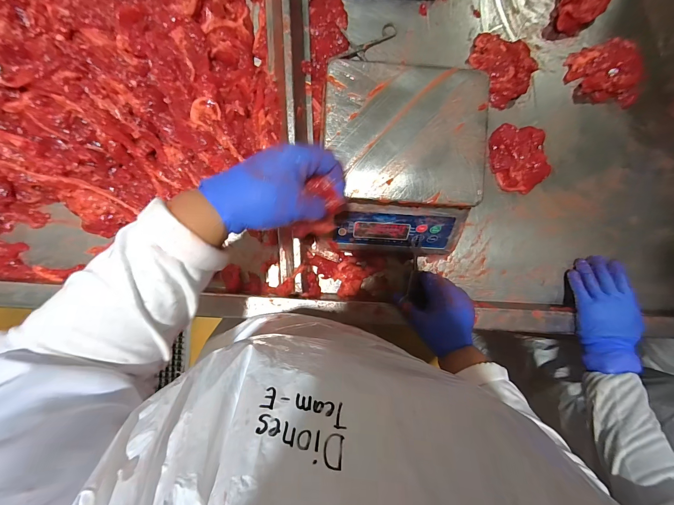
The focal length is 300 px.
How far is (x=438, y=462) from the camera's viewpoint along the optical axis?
177 millimetres

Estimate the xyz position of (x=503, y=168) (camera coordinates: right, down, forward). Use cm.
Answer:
(29.4, -14.8, 53.2)

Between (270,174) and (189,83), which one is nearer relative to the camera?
(270,174)

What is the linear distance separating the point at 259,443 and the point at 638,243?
0.734 metres

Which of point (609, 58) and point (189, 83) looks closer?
point (189, 83)

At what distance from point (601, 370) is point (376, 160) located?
46.9cm

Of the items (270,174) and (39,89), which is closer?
(270,174)

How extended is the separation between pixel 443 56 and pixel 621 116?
0.361 m

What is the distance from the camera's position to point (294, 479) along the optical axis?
153 millimetres

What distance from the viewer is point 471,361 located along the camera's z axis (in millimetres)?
434

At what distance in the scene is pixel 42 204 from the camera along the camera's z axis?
19.82 inches

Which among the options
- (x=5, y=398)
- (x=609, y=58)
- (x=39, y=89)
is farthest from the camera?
(x=609, y=58)

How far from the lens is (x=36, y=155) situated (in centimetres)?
45.5

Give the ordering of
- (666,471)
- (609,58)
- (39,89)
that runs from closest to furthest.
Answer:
(666,471) < (39,89) < (609,58)

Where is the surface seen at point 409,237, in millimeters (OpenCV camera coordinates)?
(115, -24, 477)

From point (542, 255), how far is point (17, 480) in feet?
2.206

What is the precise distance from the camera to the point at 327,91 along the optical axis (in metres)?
0.405

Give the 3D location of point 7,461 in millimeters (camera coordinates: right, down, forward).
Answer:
(-174, 110, 159)

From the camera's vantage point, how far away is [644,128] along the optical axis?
0.571m

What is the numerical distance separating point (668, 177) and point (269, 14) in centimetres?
76.0

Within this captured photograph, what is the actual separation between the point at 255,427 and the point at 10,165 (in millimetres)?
594

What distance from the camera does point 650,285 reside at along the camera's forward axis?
55.6 centimetres

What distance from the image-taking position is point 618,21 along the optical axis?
56.7 centimetres
